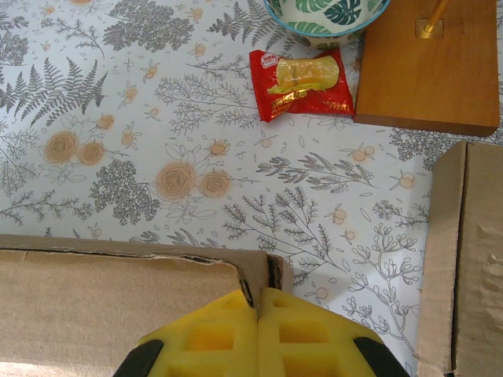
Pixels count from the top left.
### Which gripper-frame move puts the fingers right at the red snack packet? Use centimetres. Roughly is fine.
right by 8 / up by 2 / forward by 23

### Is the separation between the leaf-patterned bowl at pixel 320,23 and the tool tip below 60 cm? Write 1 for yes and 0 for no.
1

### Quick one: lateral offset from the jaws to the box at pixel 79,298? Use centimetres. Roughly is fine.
left by 6

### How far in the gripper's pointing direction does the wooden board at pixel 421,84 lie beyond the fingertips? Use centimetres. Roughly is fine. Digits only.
23

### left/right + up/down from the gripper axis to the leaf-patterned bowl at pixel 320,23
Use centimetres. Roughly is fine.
right by 7 / up by 9

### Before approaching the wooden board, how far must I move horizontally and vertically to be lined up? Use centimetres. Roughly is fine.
right by 16 / up by 4

